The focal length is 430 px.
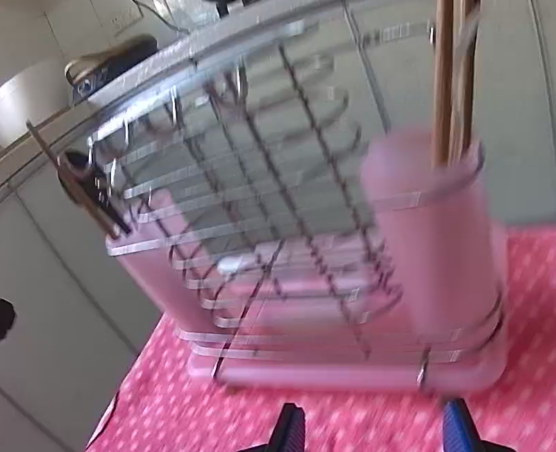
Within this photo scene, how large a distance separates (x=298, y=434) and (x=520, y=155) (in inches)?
39.90

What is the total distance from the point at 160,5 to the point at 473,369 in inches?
67.74

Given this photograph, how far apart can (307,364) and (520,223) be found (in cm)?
95.7

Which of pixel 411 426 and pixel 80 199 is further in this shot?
pixel 80 199

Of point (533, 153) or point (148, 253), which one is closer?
point (148, 253)

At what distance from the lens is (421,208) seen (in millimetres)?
182

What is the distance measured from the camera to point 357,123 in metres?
0.999

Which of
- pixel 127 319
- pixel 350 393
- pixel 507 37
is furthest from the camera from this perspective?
pixel 127 319

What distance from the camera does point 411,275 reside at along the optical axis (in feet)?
0.707

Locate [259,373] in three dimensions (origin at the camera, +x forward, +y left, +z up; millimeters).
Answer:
(315, 17, -111)

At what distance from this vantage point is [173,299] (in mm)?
326

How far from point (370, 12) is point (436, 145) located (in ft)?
2.660

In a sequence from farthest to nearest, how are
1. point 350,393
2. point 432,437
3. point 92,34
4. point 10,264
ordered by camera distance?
point 92,34 → point 10,264 → point 350,393 → point 432,437

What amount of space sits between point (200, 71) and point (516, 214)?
0.891m

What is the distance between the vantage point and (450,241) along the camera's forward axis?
192 millimetres

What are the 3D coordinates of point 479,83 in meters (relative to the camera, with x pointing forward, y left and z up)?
(0.853, -0.429, 0.339)

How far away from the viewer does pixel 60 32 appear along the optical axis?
1.672 m

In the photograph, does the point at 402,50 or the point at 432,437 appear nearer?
the point at 432,437

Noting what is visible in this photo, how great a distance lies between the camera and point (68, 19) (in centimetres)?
162.9

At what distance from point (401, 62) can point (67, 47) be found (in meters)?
1.584

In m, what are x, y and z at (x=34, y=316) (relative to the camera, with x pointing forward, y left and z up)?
(0.887, 0.592, -0.180)

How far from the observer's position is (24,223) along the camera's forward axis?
920 mm

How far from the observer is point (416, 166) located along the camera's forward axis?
0.614 ft
